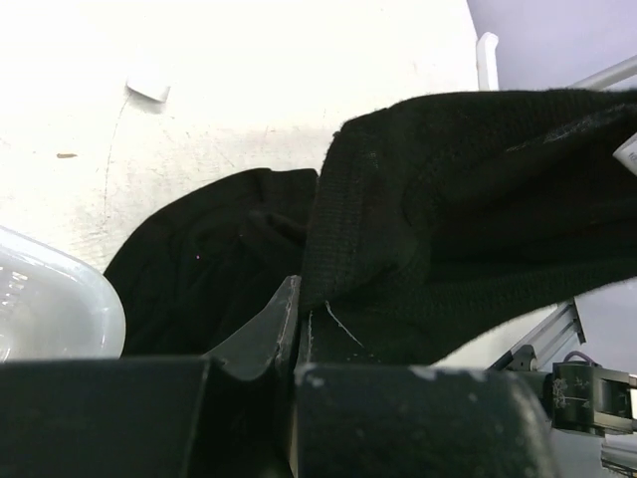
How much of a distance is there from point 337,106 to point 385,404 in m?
0.463

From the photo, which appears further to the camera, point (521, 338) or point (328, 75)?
point (521, 338)

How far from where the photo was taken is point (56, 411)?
0.103 ft

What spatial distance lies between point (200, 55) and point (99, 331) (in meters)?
0.282

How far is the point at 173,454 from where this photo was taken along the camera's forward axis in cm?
3.0

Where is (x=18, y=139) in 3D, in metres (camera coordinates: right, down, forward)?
(-0.204, -0.071, 0.265)

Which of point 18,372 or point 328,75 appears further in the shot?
point 328,75

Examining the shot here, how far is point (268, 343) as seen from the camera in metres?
0.086

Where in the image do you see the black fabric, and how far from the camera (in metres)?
(448,220), 0.160 metres

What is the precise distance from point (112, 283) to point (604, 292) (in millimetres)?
804

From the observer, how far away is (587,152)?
0.150 meters

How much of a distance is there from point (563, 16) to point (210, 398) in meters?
0.865

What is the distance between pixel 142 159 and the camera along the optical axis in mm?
313

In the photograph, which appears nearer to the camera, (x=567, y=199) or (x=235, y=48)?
(x=567, y=199)

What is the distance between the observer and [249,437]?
0.056m

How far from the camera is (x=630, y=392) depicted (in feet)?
1.437

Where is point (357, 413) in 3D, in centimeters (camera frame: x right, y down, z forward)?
(0.3, 1.4, 3.1)

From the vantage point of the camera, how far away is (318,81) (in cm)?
44.8
